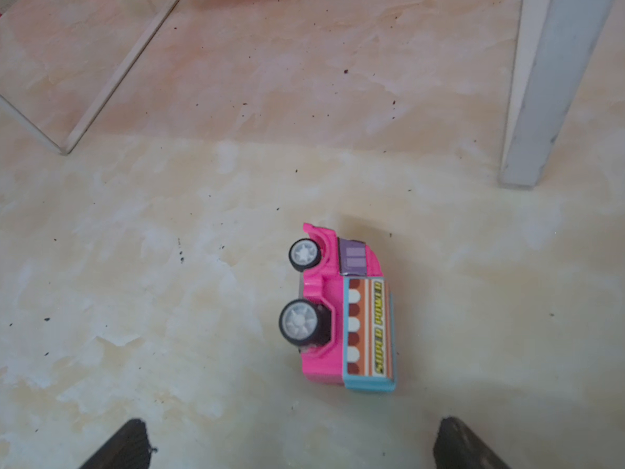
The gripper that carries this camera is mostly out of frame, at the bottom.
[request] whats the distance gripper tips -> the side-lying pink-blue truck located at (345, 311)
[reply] 37 millimetres
